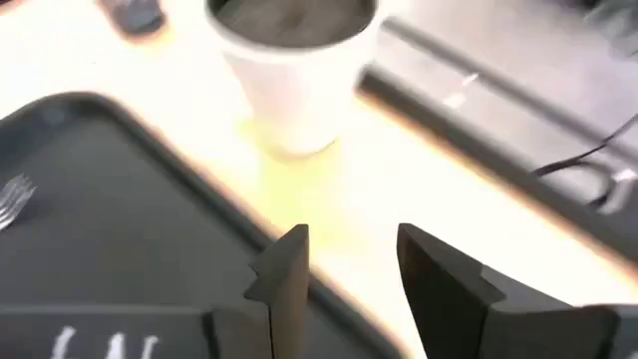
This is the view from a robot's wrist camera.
[INFO] jaw tip to the fork distance (millimetres): 334
[INFO] required lateral move for the white pot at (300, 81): left
[INFO] the white pot forward distance from tips along the approach axis (millimetres): 119
